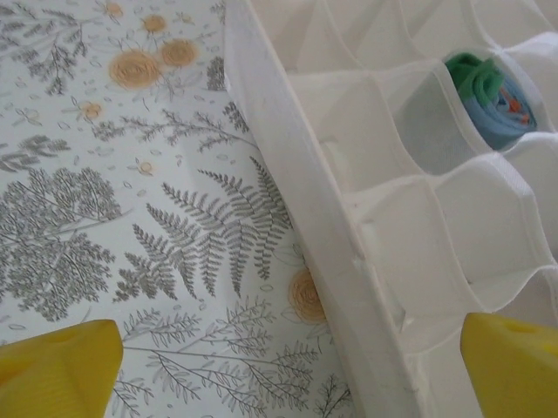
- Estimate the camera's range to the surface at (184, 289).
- approximately 9 inches
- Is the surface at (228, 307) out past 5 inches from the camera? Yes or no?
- yes
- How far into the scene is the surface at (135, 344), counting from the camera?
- approximately 9 inches
